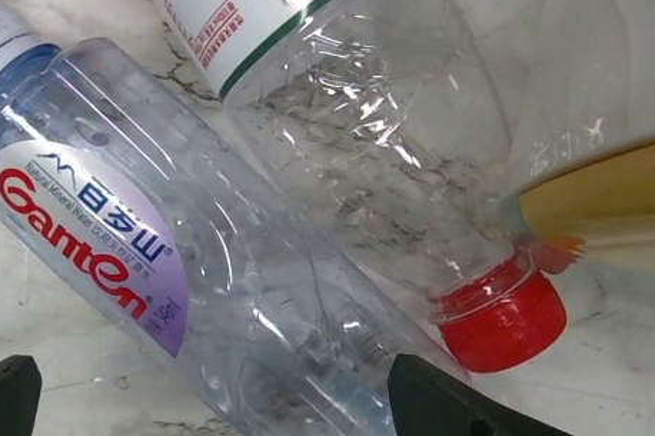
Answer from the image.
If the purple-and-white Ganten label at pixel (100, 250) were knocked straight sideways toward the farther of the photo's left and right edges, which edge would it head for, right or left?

right

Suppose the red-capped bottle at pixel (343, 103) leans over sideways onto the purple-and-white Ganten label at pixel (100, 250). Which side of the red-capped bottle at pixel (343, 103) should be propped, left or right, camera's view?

left

